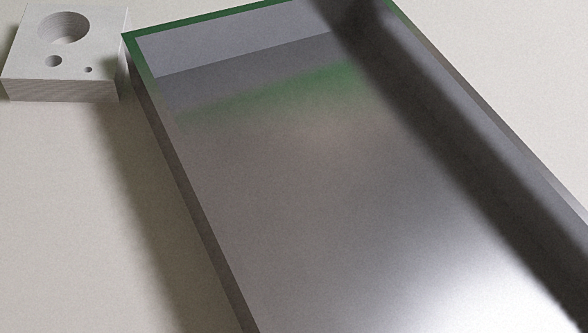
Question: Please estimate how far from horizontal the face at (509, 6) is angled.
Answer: About 0°.

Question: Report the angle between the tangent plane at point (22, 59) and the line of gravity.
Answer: About 90°.

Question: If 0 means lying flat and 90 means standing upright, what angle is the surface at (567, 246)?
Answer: About 90°.

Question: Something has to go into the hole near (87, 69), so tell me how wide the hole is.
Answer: About 0.5cm.

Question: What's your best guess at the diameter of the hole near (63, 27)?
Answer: About 3.2cm.

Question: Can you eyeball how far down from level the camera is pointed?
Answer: About 54°.

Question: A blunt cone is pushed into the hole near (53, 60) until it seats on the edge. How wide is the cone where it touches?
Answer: About 1.0cm.

